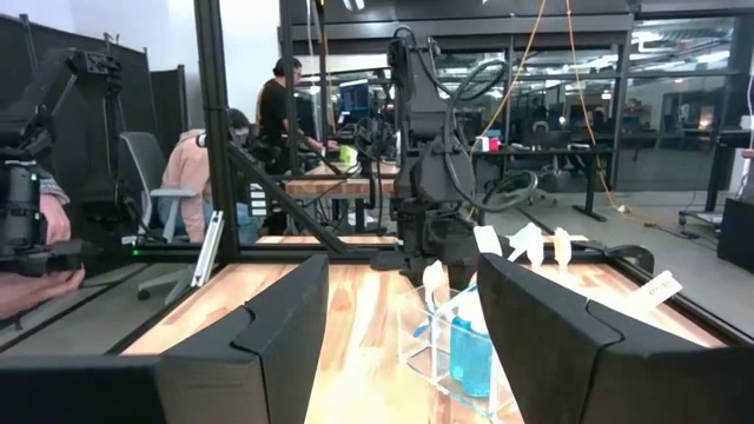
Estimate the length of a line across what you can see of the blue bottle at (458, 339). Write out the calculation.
Actual span ≈ 8.8 cm
Edges: (453, 379), (465, 293)
Apparent span = √((465 - 453)² + (379 - 293)²) = 87 px
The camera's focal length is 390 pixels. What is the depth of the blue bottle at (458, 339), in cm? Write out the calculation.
Depth = focal length · actual span / apparent span = 390 · 8.8 / 87 = 39.4 cm
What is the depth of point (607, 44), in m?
3.92
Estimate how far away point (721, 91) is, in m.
3.95
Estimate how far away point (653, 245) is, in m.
3.07
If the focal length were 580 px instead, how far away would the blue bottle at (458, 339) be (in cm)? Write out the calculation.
Depth = focal length · actual span / apparent span = 580 · 8.8 / 87 = 58.7 cm
